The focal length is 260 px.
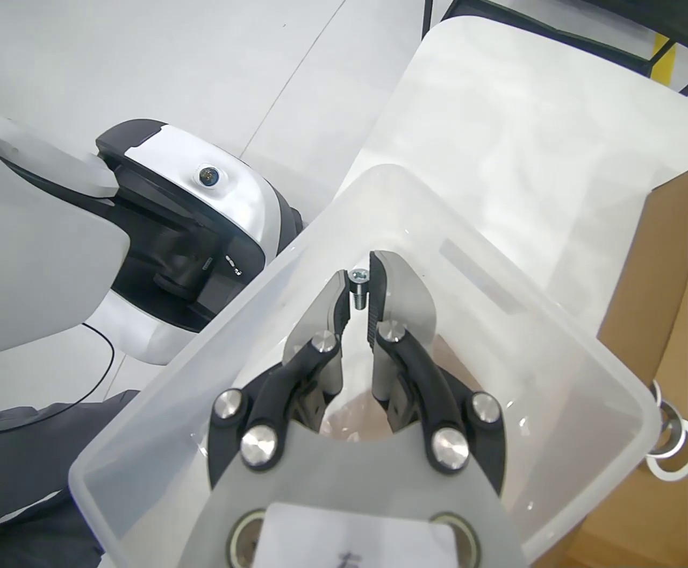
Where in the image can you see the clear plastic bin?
(510, 322)

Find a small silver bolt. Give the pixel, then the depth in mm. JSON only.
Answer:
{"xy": [359, 293], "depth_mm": 115}

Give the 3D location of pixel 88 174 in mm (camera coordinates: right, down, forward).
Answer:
(-301, -105, 269)

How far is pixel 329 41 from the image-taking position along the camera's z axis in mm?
1156

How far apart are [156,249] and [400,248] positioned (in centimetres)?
71.3

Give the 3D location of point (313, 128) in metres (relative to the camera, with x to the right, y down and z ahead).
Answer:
(-0.160, -0.598, 1.098)

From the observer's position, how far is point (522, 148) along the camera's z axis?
234 mm

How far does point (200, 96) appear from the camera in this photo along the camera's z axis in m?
1.178

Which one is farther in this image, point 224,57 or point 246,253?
point 224,57

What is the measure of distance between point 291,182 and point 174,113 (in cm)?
72.4

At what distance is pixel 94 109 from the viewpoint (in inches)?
48.39

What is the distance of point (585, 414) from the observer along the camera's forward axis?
18.0 centimetres

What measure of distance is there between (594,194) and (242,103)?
1.361 metres

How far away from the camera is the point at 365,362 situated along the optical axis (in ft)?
0.731

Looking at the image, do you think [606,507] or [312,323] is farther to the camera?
[606,507]

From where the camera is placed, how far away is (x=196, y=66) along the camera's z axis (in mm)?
1202

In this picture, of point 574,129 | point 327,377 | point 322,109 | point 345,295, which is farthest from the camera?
point 322,109

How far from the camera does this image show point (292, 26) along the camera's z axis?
1183 mm

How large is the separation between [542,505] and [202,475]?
0.285 m
